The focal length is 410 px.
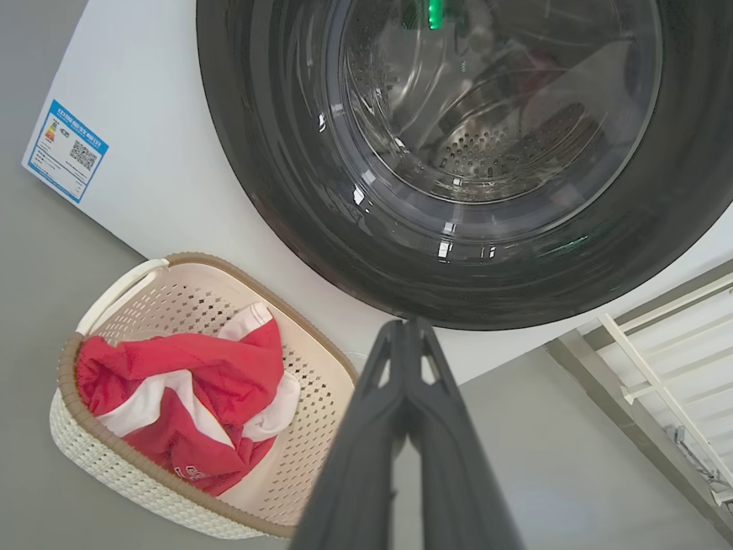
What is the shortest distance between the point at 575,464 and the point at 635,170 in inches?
42.06

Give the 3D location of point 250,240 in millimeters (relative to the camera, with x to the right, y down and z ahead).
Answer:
(-127, -38, 470)

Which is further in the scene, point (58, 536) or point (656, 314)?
point (656, 314)

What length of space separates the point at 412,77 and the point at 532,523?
35.33 inches

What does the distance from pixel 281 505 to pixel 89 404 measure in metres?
0.214

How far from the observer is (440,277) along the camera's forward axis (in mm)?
412

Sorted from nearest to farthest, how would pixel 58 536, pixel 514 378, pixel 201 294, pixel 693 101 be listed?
pixel 693 101 → pixel 58 536 → pixel 201 294 → pixel 514 378

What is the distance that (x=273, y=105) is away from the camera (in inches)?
13.77

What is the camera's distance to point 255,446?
0.479m

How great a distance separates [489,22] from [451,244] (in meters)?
0.206

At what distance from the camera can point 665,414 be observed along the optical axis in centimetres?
155.5

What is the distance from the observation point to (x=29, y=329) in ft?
1.394

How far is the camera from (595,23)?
28.7 centimetres

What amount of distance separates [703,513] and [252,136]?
2362 mm

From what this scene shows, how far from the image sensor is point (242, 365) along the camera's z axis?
394 mm

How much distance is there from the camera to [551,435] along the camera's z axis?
109.6 cm

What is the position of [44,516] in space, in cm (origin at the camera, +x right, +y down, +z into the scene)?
(-26.4, 19.9, 36.2)

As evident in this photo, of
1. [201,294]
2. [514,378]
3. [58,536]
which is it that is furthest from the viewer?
[514,378]

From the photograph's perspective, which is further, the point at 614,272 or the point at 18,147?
the point at 18,147

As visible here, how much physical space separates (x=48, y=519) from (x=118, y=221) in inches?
11.64

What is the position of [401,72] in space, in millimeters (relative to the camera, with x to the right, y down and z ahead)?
(32, -187, 367)

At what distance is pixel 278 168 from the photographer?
1.245 ft
